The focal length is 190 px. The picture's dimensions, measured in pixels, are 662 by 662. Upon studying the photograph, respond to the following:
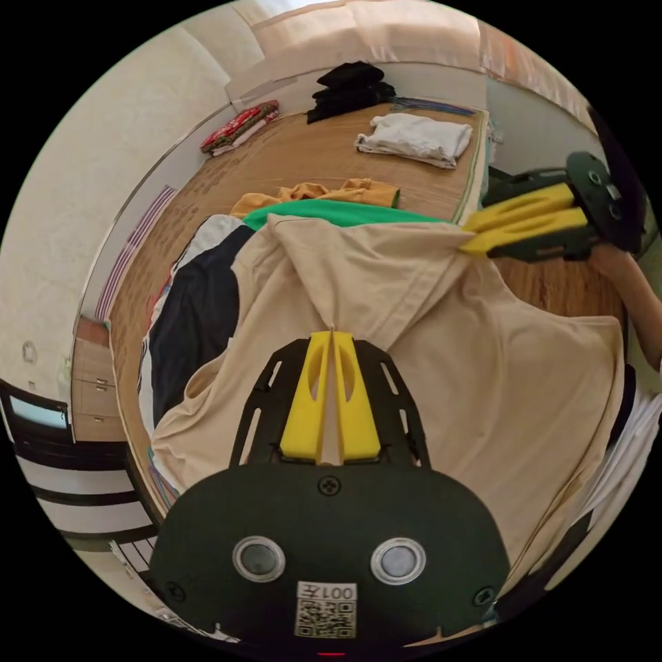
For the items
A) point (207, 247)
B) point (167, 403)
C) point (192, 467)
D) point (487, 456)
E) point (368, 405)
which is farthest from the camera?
point (207, 247)

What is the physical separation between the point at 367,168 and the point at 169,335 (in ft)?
2.303

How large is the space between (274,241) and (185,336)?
30.2 centimetres

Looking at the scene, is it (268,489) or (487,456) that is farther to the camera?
(487,456)

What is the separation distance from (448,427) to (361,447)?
0.608ft

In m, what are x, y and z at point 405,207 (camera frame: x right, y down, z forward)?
(0.155, -0.280, 0.353)

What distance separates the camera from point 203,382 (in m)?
0.281

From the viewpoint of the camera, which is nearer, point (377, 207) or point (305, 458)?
point (305, 458)

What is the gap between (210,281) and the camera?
35.0 cm

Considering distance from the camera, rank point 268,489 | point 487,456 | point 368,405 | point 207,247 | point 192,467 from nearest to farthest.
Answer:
point 268,489
point 368,405
point 487,456
point 192,467
point 207,247

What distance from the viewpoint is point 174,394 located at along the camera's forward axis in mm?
308

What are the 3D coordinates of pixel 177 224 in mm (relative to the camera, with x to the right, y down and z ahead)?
(-938, -661, 809)

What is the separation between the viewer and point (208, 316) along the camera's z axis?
0.333m

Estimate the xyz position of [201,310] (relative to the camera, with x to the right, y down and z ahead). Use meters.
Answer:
(-0.280, -0.052, 0.348)

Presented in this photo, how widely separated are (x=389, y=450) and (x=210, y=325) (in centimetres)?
37.5

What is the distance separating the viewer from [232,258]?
13.09 inches

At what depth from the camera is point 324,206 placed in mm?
330

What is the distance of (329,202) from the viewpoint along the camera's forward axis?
1.082 feet

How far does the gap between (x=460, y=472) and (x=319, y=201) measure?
1.629 feet

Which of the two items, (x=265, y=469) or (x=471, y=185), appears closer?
(x=265, y=469)

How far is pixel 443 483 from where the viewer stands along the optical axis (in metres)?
0.043

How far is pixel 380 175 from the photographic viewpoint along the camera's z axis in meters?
0.407

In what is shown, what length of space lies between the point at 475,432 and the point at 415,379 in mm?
104
